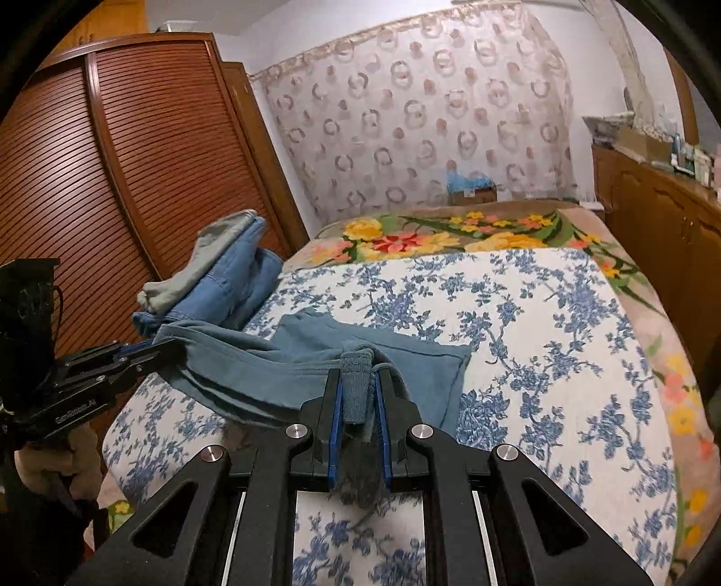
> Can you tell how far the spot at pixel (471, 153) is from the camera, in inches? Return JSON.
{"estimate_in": 63.2}
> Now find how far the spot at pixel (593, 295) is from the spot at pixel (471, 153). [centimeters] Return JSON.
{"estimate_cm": 178.2}
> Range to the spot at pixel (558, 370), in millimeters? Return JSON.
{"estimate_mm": 217}
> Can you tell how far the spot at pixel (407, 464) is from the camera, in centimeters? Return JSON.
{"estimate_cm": 7.1}
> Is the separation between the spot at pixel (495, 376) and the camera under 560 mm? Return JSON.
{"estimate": true}
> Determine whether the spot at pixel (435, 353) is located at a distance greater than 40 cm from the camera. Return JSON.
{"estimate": false}
